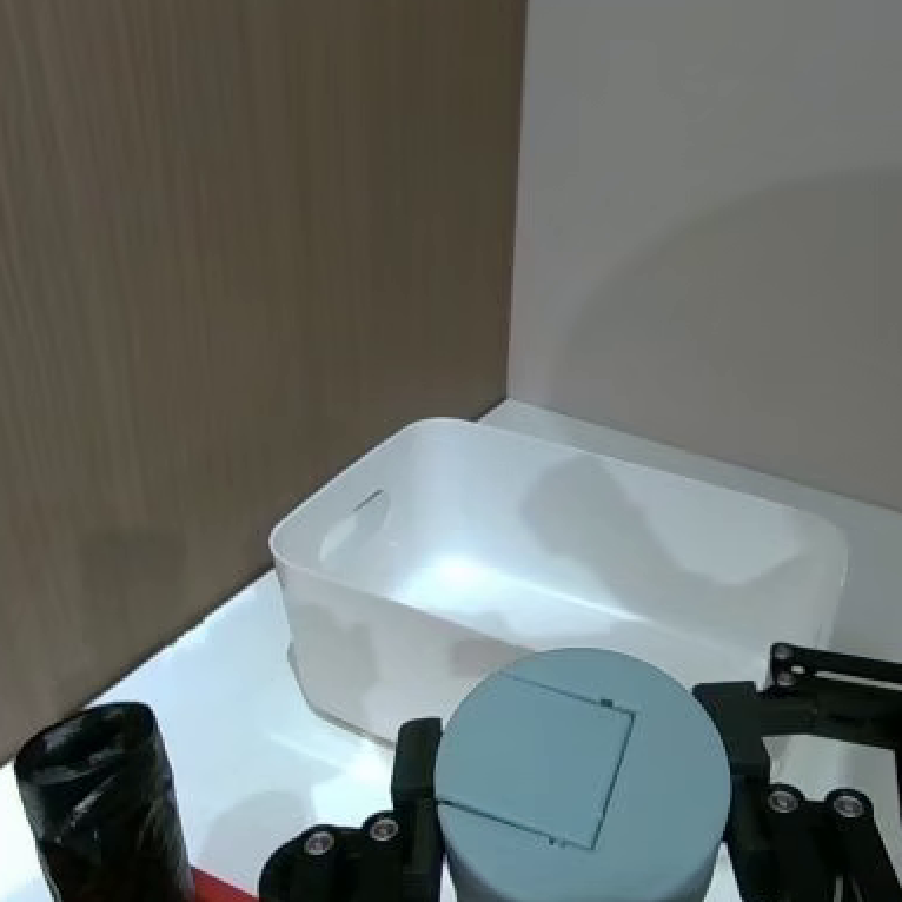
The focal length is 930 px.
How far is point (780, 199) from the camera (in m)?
0.739
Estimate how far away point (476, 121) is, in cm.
75.6
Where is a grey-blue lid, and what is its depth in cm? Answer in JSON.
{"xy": [578, 761], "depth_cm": 16.4}
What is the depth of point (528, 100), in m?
0.808
